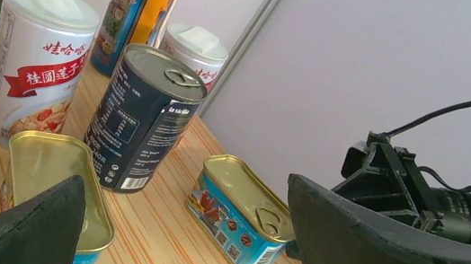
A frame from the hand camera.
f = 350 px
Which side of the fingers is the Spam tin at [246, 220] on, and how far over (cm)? right 4.7
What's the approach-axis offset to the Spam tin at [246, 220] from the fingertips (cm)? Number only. 4.7
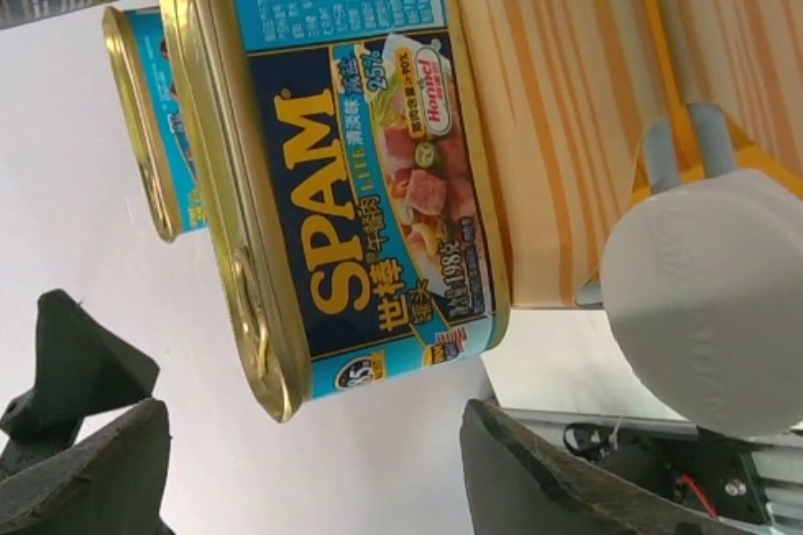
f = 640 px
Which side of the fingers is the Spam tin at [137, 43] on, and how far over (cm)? left 7.7
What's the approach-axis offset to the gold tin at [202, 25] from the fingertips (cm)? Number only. 4.0
